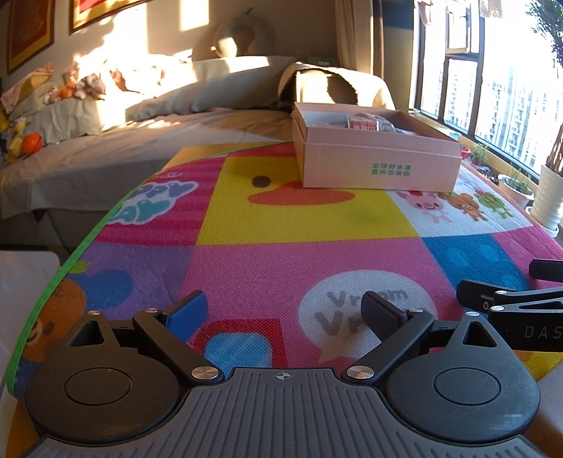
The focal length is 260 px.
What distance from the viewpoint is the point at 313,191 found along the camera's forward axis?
0.279 m

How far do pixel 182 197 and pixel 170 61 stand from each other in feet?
4.030

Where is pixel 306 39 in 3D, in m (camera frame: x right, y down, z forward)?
(0.121, -1.024, 1.118)

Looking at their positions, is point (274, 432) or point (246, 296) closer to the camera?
point (274, 432)

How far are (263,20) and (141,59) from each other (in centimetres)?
67.0

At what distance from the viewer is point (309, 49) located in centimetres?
114.2

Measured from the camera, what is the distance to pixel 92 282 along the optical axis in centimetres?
15.9

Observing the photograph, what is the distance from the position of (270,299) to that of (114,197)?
0.839 m

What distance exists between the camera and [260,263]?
0.190 metres

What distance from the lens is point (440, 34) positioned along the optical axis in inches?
83.80

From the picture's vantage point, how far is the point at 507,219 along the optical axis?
23.2cm

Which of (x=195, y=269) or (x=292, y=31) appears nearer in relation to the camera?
(x=195, y=269)

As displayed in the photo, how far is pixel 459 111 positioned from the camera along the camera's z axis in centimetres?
234.8

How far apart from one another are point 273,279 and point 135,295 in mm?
98

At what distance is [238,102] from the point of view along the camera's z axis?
113.8 cm

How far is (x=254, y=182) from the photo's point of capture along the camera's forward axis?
0.968 feet

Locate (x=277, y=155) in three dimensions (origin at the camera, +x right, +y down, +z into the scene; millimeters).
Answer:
(-9, -110, 366)

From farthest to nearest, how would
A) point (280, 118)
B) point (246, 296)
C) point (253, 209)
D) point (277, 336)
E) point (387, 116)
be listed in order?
point (280, 118)
point (387, 116)
point (253, 209)
point (246, 296)
point (277, 336)

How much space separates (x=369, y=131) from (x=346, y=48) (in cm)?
96.3

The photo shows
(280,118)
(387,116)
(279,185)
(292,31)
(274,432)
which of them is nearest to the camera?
(274,432)

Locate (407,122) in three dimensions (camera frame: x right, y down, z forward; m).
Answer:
(0.201, -0.180, 0.367)

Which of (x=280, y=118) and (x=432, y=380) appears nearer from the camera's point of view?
(x=432, y=380)

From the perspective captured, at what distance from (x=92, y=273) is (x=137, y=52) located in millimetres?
1643
